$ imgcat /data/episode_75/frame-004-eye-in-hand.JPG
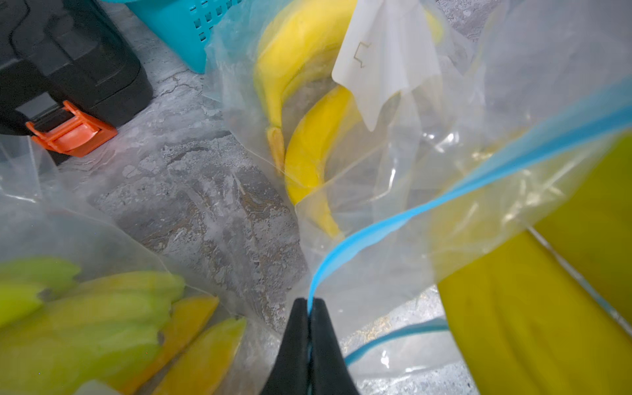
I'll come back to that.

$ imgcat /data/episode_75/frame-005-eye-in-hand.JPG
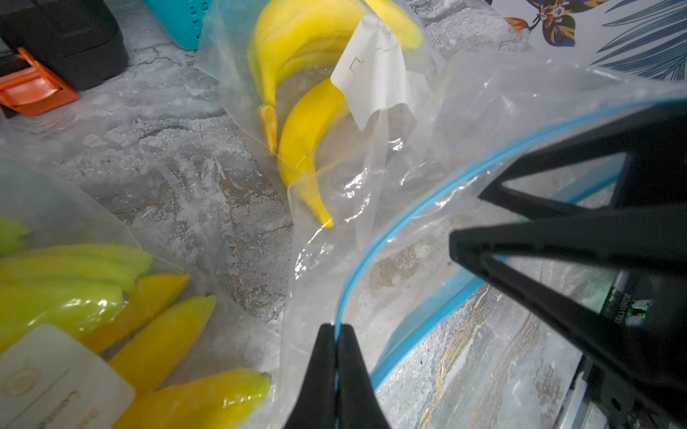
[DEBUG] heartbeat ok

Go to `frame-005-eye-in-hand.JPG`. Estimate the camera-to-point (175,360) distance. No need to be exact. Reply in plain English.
The camera is 15 centimeters from point (175,360).
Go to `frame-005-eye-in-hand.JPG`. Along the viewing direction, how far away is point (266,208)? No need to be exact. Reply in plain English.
21 centimeters.
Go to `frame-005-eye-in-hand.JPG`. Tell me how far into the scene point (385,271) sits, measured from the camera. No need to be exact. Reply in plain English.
Looks like 22 centimeters.
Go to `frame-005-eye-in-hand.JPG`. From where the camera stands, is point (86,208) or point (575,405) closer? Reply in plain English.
Point (86,208).
